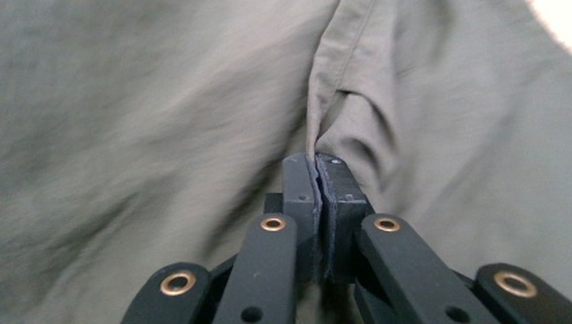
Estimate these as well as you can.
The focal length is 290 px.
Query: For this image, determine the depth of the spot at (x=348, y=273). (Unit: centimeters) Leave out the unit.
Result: 8.4
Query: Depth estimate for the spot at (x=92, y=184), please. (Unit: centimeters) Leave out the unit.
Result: 11.7
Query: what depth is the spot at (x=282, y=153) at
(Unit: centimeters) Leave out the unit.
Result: 13.4
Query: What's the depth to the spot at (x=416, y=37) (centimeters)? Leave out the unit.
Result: 17.3
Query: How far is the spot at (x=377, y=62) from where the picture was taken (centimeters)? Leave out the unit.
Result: 15.5
